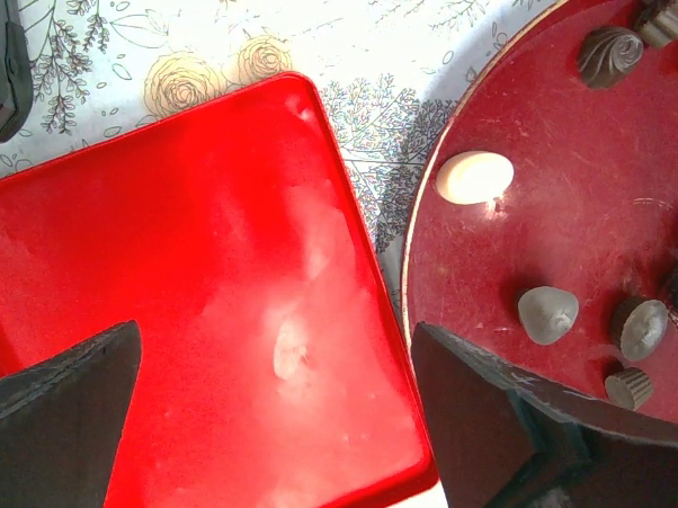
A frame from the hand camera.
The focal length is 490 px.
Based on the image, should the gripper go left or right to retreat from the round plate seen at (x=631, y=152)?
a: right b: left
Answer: b
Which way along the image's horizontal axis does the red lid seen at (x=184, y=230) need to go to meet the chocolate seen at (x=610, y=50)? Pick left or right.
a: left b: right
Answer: b
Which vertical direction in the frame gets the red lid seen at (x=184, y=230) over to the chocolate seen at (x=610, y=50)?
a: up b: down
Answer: a
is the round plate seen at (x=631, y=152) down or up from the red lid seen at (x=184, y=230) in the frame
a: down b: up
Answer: b
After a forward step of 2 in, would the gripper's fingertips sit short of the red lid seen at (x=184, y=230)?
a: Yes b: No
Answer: a
